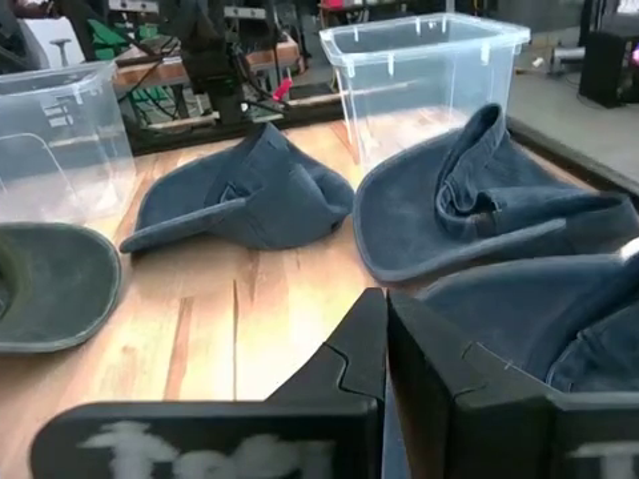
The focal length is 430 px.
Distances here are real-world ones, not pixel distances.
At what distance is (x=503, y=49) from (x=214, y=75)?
0.431 meters

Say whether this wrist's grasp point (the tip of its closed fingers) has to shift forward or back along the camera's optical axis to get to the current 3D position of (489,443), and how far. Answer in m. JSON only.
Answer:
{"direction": "back", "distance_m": 0.060}

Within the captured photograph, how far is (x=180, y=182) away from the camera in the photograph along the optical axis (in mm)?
493

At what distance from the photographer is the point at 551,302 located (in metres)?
0.232

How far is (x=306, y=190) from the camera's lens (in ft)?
1.242

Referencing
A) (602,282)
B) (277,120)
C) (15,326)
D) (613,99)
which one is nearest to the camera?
(602,282)

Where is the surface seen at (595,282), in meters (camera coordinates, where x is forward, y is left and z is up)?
(0.223, -0.150, -0.023)

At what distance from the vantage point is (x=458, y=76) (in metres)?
0.417

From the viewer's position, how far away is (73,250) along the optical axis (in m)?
0.394

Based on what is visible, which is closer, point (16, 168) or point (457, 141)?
point (457, 141)

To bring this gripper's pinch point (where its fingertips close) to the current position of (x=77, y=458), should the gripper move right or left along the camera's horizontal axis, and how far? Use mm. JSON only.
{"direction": "left", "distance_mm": 38}

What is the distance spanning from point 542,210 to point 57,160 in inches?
19.48

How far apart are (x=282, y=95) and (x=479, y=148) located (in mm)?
469

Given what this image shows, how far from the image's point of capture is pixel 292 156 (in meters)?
0.483

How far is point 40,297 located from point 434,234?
0.335 meters

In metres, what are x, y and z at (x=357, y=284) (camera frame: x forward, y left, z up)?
(0.347, -0.031, -0.036)

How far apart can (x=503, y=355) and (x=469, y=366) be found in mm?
196

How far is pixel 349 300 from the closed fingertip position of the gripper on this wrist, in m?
0.226

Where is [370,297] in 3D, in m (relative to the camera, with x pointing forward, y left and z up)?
(0.099, -0.012, -0.013)

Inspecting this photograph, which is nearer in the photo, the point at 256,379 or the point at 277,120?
the point at 256,379

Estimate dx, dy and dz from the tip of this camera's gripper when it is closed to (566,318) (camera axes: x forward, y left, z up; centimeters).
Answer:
(11.9, -11.7, -2.5)

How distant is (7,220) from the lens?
516mm

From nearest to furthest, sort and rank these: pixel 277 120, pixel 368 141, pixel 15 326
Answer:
pixel 15 326 < pixel 368 141 < pixel 277 120

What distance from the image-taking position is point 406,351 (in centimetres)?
8.3

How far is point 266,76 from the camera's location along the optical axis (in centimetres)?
77.3

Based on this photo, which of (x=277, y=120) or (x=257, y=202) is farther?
(x=277, y=120)

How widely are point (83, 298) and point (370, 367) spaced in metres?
0.368
